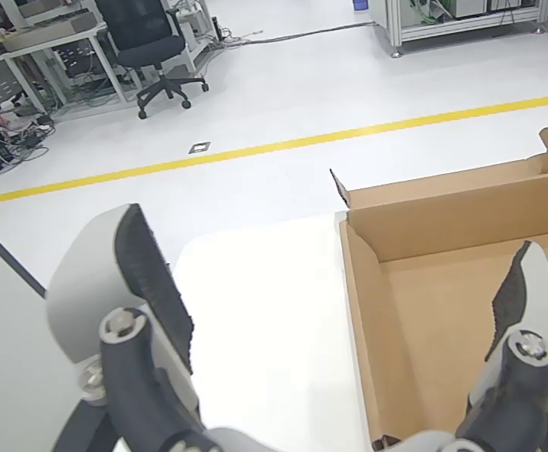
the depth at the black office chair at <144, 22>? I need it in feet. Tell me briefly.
Roughly 9.4 feet from the viewpoint.
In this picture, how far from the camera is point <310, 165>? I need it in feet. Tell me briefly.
Maybe 6.3 feet.
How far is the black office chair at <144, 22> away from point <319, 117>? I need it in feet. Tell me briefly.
Around 5.4 feet.
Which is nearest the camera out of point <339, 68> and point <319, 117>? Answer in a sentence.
That's point <319, 117>.
